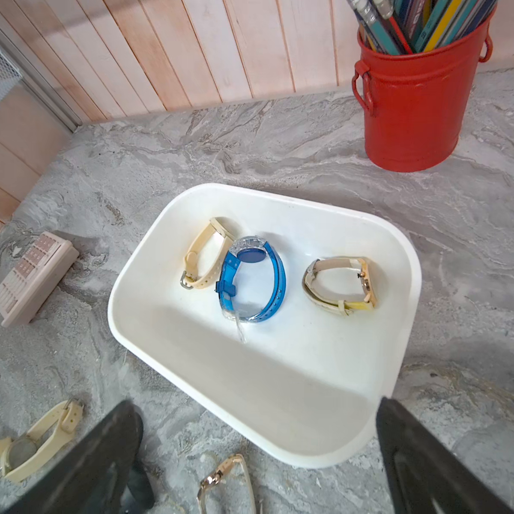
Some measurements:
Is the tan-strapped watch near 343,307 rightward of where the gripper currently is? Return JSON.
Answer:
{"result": true}
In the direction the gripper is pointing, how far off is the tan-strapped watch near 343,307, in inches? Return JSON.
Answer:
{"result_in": 5.3}
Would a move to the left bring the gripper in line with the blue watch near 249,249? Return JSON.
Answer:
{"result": true}
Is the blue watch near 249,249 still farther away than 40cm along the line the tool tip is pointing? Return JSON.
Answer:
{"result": false}
